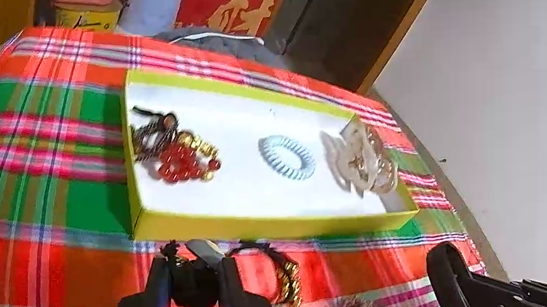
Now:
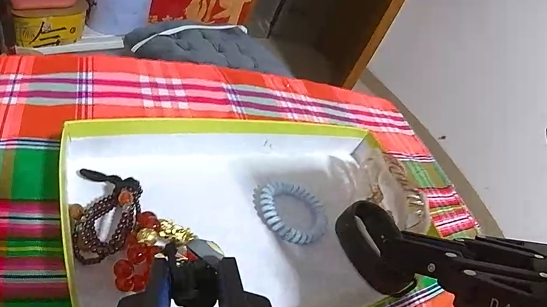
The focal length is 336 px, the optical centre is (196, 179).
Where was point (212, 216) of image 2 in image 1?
[227, 149]
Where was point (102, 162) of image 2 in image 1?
[150, 104]
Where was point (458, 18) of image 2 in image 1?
[465, 46]
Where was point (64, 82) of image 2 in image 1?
[118, 52]
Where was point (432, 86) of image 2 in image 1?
[436, 110]
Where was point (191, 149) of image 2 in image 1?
[215, 105]
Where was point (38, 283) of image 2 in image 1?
[99, 172]
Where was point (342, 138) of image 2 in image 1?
[332, 117]
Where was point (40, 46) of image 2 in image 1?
hidden
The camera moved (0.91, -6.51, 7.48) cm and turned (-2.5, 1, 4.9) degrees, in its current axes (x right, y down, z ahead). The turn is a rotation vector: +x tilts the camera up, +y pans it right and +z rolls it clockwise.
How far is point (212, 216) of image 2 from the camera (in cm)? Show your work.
Same point in image 1: (227, 149)
Lens distortion: small
With the camera's turn undone = (227, 149) rotated by (2.5, -1, -4.9) degrees = (218, 132)
Shift in y = 132 - 216 = -84 px
Pixels from centre = 132 - 179 = -47 px
Depth = (focal length · move down - pixels from centre · move ahead) / shift = (336 · (-6.51) - (-47) · 7.48) / (-84) = (-2187.36 - (-351.56)) / (-84) = -1835.8 / (-84) = 21.9 cm
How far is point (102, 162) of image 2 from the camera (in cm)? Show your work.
Same point in image 1: (150, 104)
Lens distortion: small
With the camera's turn undone = (150, 104) rotated by (2.5, -1, -4.9) degrees = (137, 93)
Shift in y = 93 - 162 = -69 px
Pixels from centre = 93 - 179 = -86 px
Depth = (focal length · move down - pixels from centre · move ahead) / shift = (336 · (-6.51) - (-86) · 7.48) / (-69) = (-2187.36 - (-643.28)) / (-69) = -1544.08 / (-69) = 22.4 cm
